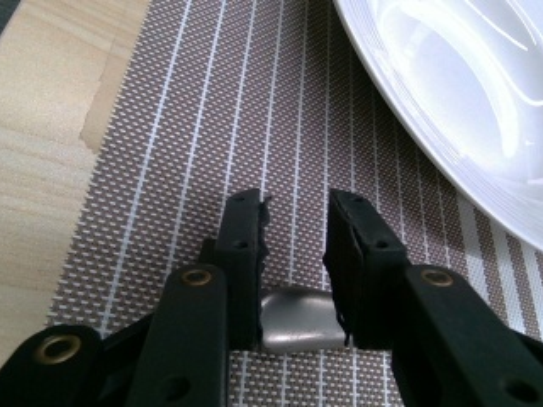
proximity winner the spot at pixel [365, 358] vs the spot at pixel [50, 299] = spot at pixel [50, 299]
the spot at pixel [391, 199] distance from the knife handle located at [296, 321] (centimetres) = 8.2
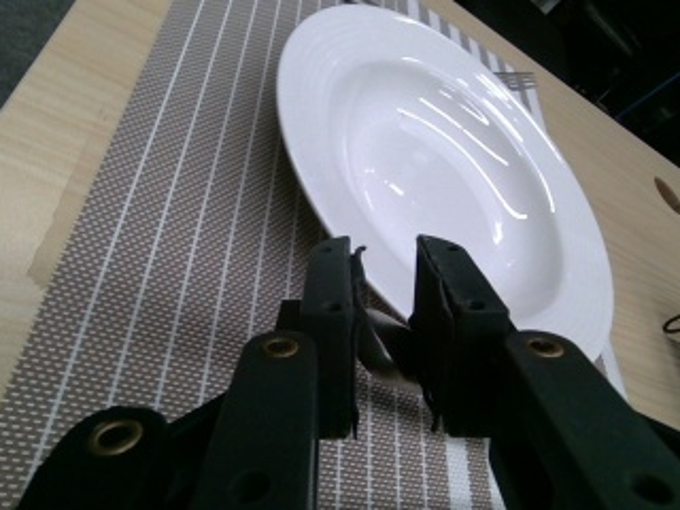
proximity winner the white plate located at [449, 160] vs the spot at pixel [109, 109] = spot at pixel [109, 109]
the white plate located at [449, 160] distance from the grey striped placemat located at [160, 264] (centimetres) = 18.2
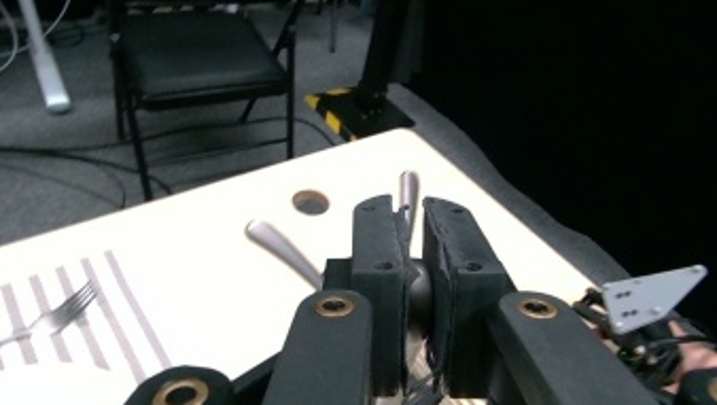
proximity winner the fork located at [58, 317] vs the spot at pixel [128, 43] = fork located at [58, 317]
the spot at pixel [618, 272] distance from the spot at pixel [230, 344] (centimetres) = 135.0
